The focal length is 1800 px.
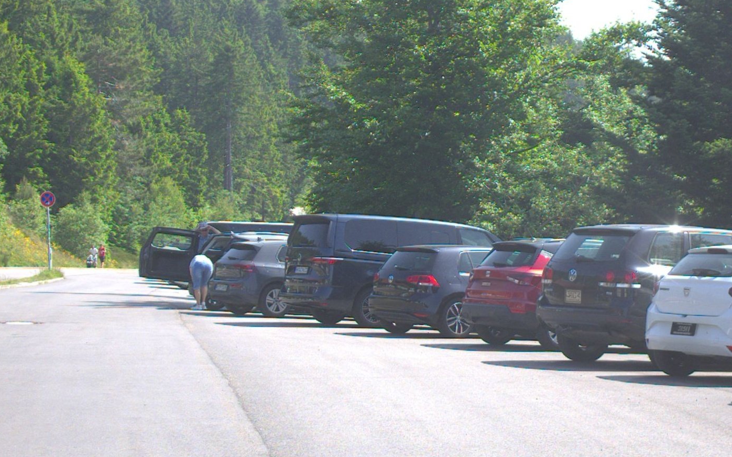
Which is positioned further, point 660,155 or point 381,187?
point 381,187

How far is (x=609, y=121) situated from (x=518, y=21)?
16.9 ft

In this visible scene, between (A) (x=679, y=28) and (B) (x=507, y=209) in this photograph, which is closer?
(A) (x=679, y=28)

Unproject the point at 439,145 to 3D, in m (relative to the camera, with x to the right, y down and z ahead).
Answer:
(1.67, -1.88, 40.86)

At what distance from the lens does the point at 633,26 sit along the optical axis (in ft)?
136

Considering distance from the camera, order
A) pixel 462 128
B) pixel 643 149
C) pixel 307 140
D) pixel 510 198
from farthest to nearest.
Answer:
1. pixel 307 140
2. pixel 510 198
3. pixel 462 128
4. pixel 643 149

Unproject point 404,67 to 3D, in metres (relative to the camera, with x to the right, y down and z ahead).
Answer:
(0.89, -3.73, 41.95)

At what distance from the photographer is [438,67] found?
4140 centimetres

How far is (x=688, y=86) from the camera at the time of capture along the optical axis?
33.7 metres

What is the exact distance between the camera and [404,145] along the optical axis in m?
39.8

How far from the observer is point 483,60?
39.2 metres

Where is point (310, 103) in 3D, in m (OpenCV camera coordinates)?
(-1.58, -3.55, 51.29)

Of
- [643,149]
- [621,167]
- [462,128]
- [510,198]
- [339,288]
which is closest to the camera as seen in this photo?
[339,288]

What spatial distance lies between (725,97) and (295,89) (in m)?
20.0

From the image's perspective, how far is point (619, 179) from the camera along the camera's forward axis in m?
37.0

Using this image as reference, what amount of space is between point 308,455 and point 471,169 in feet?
95.8

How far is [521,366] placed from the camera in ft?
66.9

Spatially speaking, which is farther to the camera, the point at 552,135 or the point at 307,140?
the point at 307,140

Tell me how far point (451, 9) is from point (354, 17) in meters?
9.25

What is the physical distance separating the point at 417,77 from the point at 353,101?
9.10 m

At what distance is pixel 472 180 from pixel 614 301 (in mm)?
19966

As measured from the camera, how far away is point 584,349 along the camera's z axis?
22.2 metres

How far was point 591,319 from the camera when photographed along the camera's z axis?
2088cm
